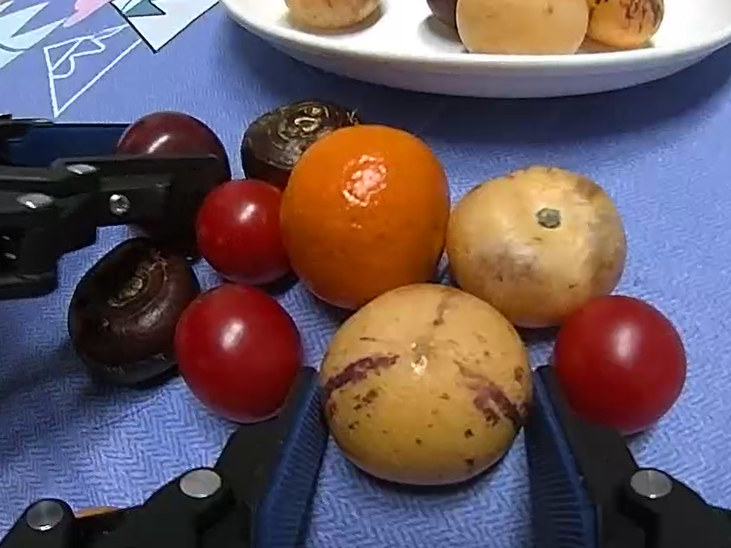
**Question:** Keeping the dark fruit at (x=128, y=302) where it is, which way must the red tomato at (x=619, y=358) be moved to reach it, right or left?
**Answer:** left

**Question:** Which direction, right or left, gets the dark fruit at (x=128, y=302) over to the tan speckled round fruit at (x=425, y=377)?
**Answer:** right

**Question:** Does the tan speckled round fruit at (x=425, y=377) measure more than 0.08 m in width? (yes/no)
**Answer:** no

